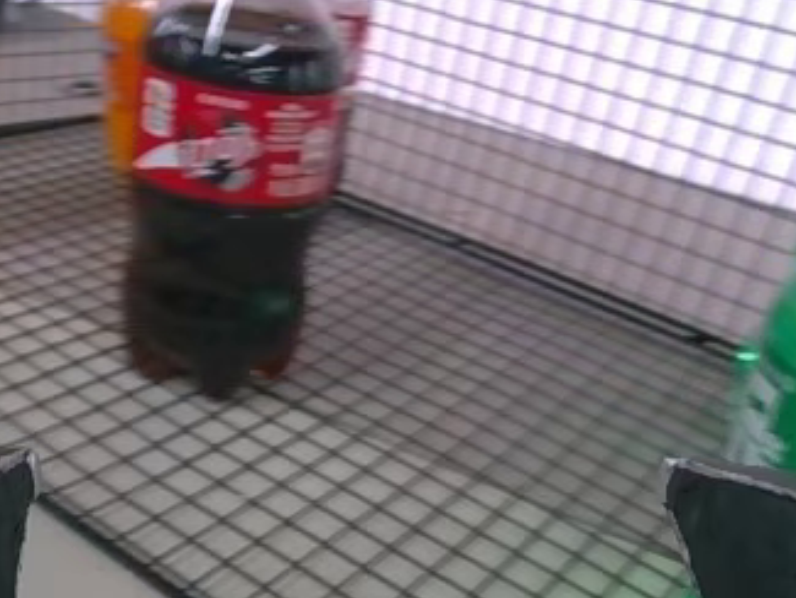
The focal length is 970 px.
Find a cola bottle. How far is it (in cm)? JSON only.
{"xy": [243, 67], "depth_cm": 27.2}
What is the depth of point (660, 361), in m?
0.385
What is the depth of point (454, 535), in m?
0.273
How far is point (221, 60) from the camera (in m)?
0.271
